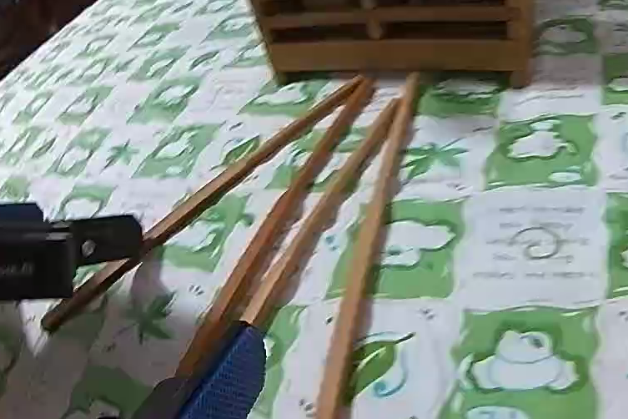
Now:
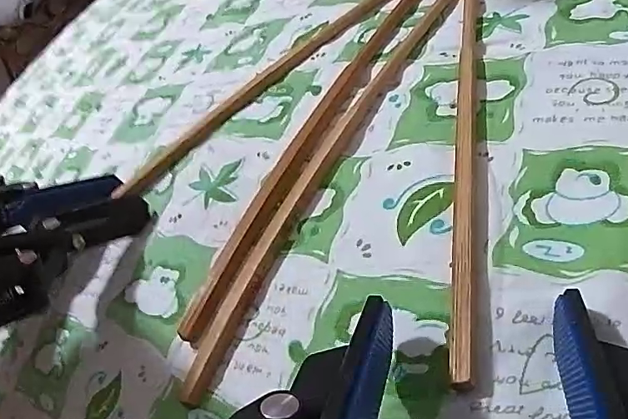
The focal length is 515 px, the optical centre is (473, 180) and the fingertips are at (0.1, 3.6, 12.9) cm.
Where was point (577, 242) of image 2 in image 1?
[520, 408]
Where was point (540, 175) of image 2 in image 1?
[481, 337]
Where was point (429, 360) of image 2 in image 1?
out of view
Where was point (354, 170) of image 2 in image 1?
[291, 320]
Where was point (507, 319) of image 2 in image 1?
out of view
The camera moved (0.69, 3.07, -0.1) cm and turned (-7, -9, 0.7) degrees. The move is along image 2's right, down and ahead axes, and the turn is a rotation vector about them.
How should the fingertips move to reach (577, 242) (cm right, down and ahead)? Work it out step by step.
In image 1: (520, 408)
Lens distortion: too large to triangulate
Estimated depth ≈ 13.8 cm
Right of the camera = (x − centre x) × depth ÷ focal length = (577 − 473) × 13.8 ÷ 515 = 2.8 cm
Down from the camera = (y − centre y) × depth ÷ focal length = (242 − 180) × 13.8 ÷ 515 = 1.7 cm
Offset = (right, down, depth) − fingertips = (2.8, 1.7, 13.8) − (0.1, 3.6, 12.9) = (2.7, -1.9, 0.9) cm
Is that point where the fingertips would close? maybe
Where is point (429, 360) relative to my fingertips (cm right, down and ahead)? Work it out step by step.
In image 1: out of view, so can't triangulate
Estimated depth ≈ 12.6 cm
Right of the camera ≈ -1.1 cm
Down from the camera ≈ 4.6 cm
Offset = (right, down, depth) − fingertips = (-1.1, 4.6, 12.6) − (0.1, 3.6, 12.9) = (-1.2, 1.0, -0.3) cm
Is that point where the fingertips would close? yes
